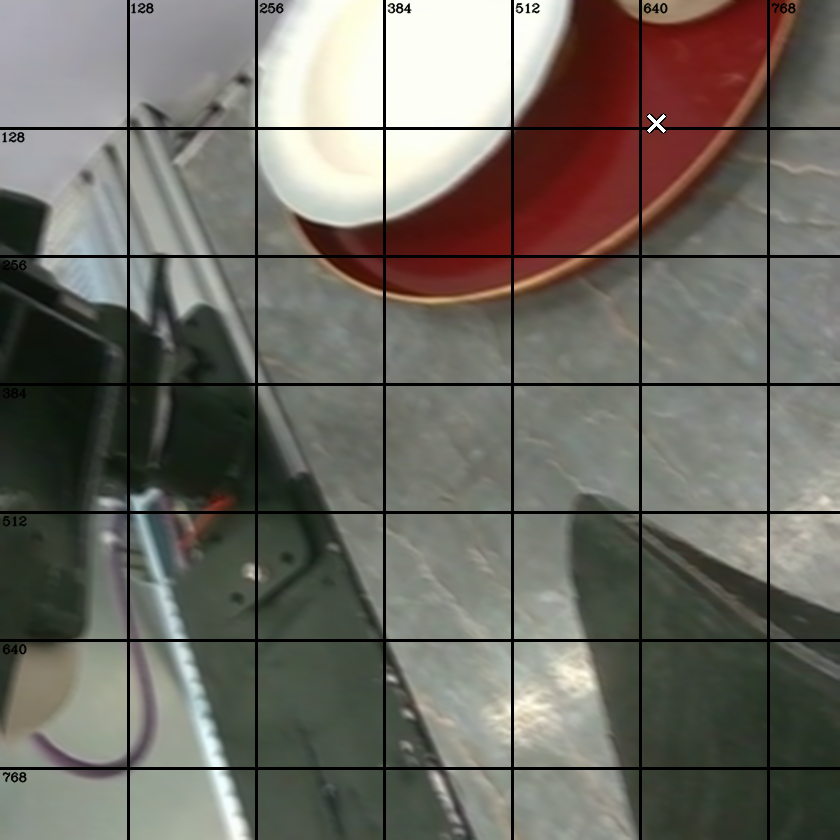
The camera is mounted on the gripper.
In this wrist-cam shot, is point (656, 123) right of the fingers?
yes
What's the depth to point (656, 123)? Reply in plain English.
The camera is separated from point (656, 123) by 44 cm.
